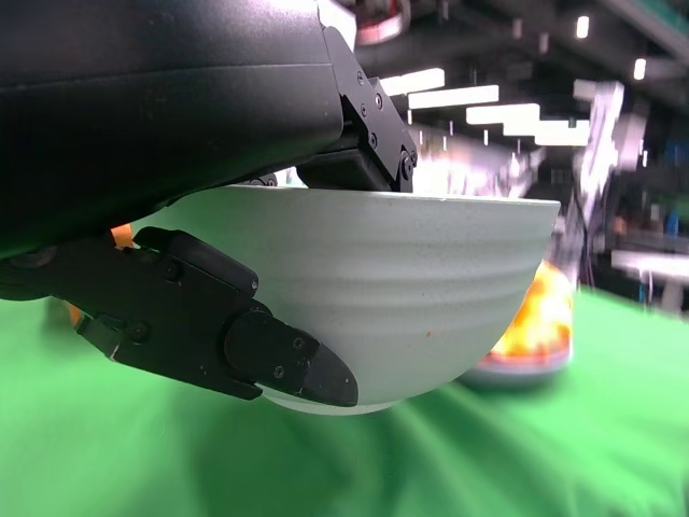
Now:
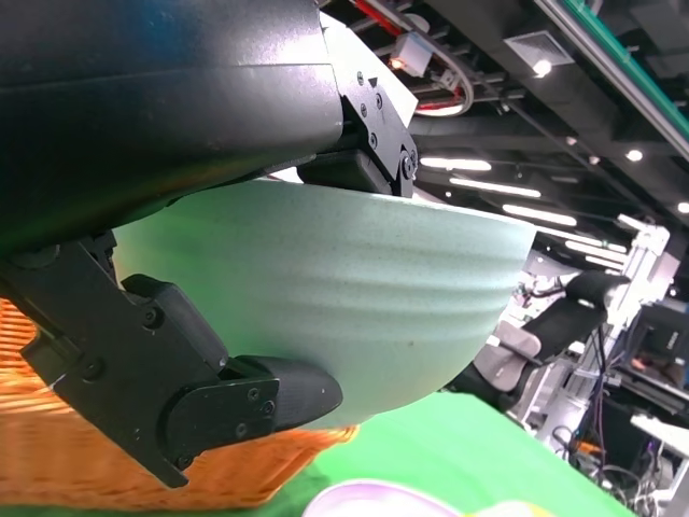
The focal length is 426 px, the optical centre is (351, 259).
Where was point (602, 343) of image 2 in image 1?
[581, 211]
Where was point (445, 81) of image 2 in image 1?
[380, 2]
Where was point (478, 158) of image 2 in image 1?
[430, 72]
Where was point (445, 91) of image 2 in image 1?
[382, 12]
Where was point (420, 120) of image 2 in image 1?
[364, 50]
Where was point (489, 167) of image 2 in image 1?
[443, 81]
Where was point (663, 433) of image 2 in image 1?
[641, 265]
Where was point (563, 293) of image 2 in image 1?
[535, 176]
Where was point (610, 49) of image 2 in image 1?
out of view
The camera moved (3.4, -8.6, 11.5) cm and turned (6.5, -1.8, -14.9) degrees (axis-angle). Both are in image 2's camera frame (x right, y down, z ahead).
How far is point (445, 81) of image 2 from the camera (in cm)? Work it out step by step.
Same point in image 1: (380, 2)
Lens distortion: small
Without the rotation = (380, 2) rotated by (-6.5, 1.8, 14.9) degrees = (447, 79)
Shift in x = 447 - 445 = 2 px, too small to triangulate
Depth by eye: about 455.3 cm
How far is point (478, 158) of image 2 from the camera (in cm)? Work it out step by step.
Same point in image 1: (430, 72)
Lens distortion: small
Without the rotation = (430, 72) rotated by (-6.5, 1.8, 14.9) degrees = (478, 152)
Shift in y = 152 - 158 = -6 px, too small to triangulate
Depth by eye: about 597.1 cm
